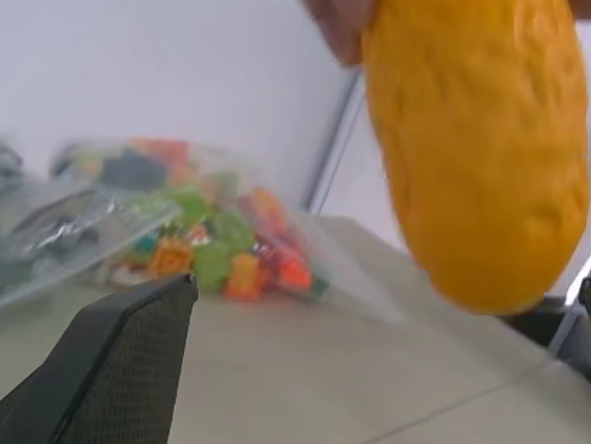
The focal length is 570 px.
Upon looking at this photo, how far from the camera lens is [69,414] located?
0.062m

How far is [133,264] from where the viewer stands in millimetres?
493

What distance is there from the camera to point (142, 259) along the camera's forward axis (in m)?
0.495

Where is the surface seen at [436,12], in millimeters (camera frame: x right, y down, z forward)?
(27, -41, 109)

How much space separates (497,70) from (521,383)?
0.555 meters

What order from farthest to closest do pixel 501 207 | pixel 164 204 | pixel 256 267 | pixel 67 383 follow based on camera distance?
pixel 256 267
pixel 164 204
pixel 501 207
pixel 67 383

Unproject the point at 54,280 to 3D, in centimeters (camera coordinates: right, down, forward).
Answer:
(-15.6, 3.8, 37.8)

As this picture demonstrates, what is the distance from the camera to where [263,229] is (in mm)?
580

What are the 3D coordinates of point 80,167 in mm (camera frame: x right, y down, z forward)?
(-208, -52, 569)

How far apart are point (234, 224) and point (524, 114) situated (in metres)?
0.451

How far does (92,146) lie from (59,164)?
0.041 meters

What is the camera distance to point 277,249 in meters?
0.557

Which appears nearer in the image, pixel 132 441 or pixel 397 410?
pixel 132 441

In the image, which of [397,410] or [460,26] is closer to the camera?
[460,26]

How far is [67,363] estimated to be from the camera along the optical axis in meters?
0.069

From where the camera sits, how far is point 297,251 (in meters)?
0.589

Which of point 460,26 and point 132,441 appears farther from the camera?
point 460,26

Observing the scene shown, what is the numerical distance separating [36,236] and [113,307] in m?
0.335

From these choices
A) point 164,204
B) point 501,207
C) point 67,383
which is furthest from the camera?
point 164,204

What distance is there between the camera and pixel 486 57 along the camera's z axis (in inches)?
4.06

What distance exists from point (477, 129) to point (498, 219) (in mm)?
17

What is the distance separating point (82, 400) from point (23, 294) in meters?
0.341

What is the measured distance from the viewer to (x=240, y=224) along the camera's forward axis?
21.41 inches
